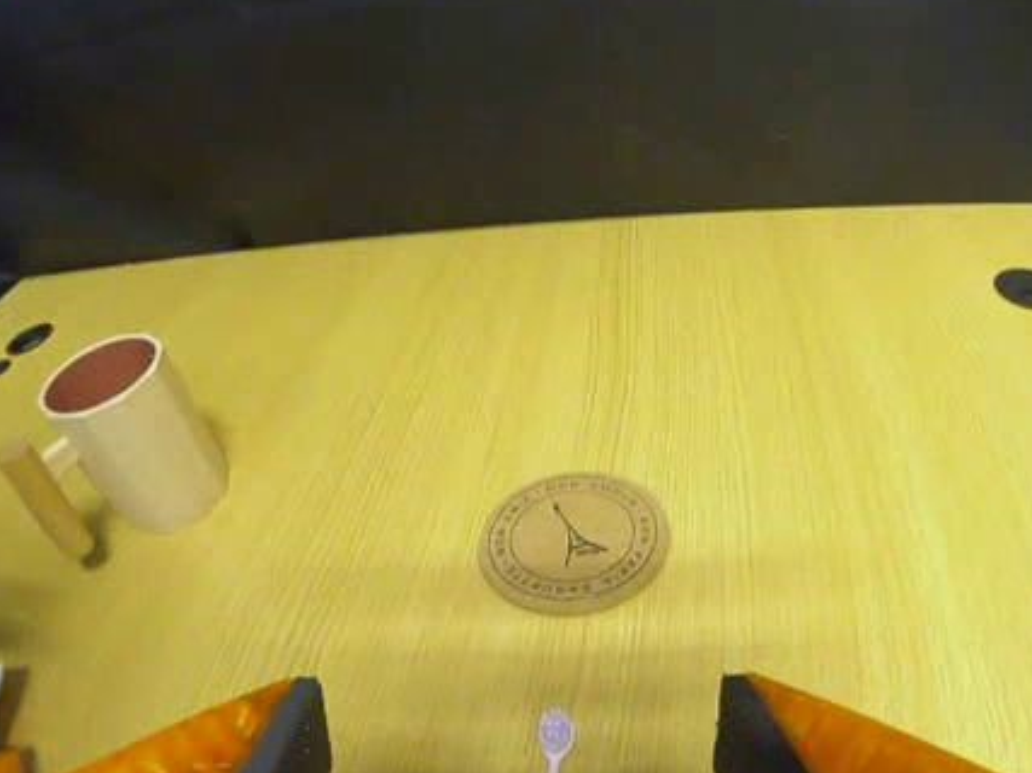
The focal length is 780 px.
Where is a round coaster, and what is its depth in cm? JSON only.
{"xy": [574, 537], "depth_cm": 34.4}
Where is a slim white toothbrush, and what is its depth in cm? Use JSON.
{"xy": [552, 725], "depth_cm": 26.6}
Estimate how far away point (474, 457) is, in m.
0.41
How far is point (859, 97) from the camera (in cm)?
48.5
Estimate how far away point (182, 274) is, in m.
0.68
